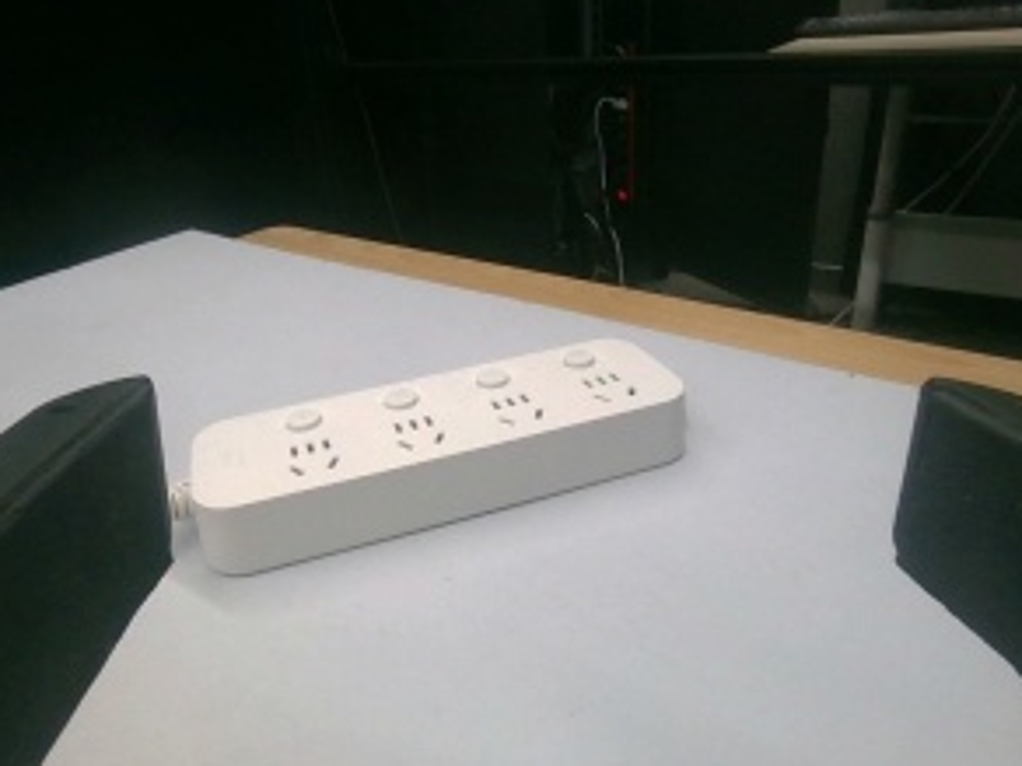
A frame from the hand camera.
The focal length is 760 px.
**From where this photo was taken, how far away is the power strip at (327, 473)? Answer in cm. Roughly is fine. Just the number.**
28

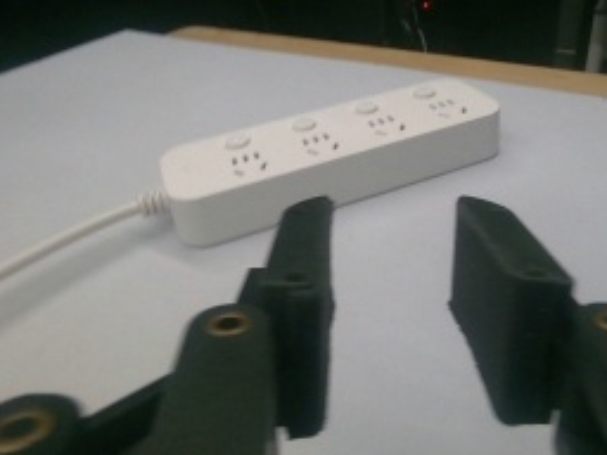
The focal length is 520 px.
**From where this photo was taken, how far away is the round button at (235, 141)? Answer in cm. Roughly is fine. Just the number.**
31

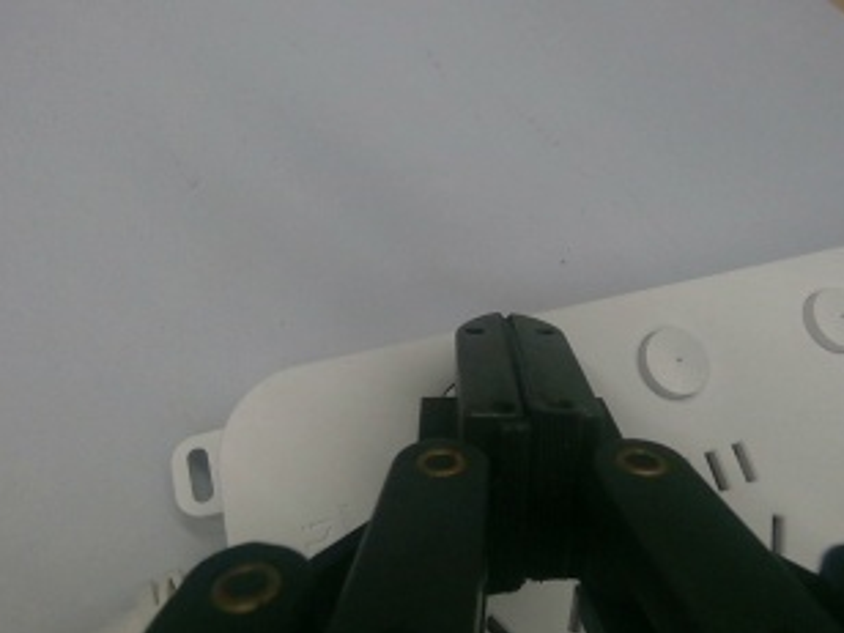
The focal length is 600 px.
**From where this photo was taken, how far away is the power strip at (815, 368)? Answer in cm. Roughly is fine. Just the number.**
13

